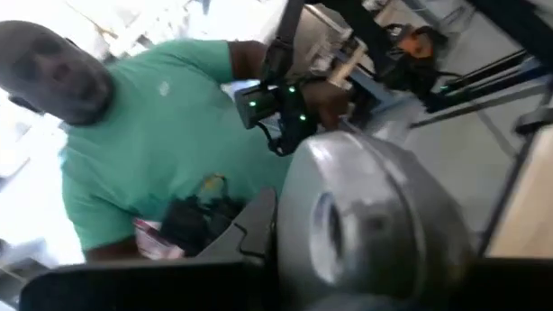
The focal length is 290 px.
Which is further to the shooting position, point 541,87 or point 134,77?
point 134,77

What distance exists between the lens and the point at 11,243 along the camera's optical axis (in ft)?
8.951

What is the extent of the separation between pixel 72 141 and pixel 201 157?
264 millimetres

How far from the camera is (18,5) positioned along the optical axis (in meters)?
2.484

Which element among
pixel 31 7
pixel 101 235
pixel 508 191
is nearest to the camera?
pixel 508 191

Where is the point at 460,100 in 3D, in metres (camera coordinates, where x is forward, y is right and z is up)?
(0.663, 0.420, 0.126)

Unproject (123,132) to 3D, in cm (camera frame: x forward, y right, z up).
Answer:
(58.6, -31.1, 4.6)

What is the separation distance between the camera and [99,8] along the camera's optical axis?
285.7 cm

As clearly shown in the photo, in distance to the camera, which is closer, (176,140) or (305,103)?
(305,103)

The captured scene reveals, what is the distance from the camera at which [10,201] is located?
106.71 inches

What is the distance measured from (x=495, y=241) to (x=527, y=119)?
21.0 cm

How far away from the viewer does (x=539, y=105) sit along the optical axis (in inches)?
17.70

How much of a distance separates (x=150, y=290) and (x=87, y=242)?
644 millimetres

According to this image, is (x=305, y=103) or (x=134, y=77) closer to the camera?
(x=305, y=103)

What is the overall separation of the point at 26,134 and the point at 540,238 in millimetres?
3573

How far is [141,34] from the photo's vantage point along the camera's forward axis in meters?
3.091

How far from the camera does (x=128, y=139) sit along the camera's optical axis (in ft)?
1.919

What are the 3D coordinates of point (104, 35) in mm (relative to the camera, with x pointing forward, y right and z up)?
(2938, -1765, 1232)

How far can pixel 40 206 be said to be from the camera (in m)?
2.762

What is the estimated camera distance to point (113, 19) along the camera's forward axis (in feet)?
9.650

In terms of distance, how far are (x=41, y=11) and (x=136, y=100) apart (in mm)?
2960

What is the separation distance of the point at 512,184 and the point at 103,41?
3.506 m

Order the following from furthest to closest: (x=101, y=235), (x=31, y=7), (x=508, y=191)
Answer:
(x=31, y=7), (x=101, y=235), (x=508, y=191)
